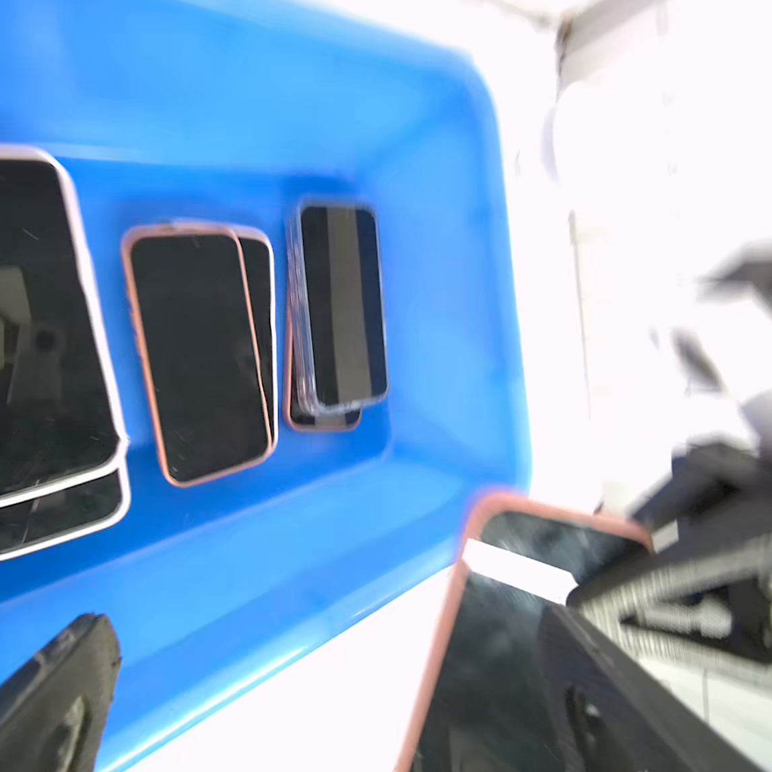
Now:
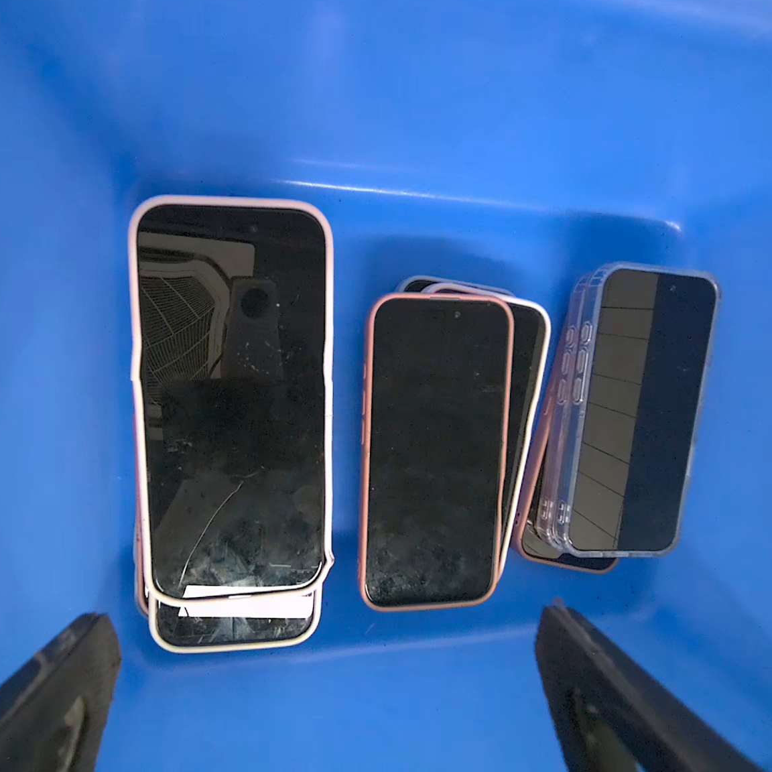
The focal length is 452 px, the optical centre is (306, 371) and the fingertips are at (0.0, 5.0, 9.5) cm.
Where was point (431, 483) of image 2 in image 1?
[204, 377]
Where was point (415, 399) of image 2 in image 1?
[176, 312]
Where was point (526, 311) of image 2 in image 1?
[249, 236]
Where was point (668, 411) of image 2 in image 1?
[360, 300]
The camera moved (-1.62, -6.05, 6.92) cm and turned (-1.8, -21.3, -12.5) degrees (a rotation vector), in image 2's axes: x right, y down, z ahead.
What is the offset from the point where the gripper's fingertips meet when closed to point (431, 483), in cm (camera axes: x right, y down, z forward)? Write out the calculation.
Match in image 1: (204, 377)
Lens distortion: small
Corrected for the turn = (204, 377) rotated by (1.8, 21.3, 12.5) degrees = (376, 359)
Parallax in y = 359 - 483 = -124 px
Pixels from centre = 359 - 371 = -12 px
Depth = (focal length × move down - pixels from centre × move ahead) / parallax = (452 × (-6.05) - (-12) × 6.92) / (-124) = (-2734.6 - (-83.04)) / (-124) = -2651.56 / (-124) = 21.4 cm
Right of the camera ≈ 5.9 cm
Down from the camera ≈ 5.0 cm
Offset = (right, down, depth) - fingertips = (5.9, 5.0, 21.4) - (0.0, 5.0, 9.5) = (5.9, 0.0, 11.9) cm
Would the fingertips close on that exact spot? no
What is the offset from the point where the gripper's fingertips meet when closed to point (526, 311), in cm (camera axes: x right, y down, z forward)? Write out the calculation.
Match in image 1: (249, 236)
Lens distortion: small, but non-square pixels can throw off triangulation
Depth by eye ≈ 22.5 cm
Right of the camera ≈ 10.9 cm
Down from the camera ≈ -2.8 cm
Offset = (right, down, depth) - fingertips = (10.9, -2.8, 22.5) - (0.0, 5.0, 9.5) = (10.9, -7.8, 13.0) cm
Would the fingertips close on that exact spot? no
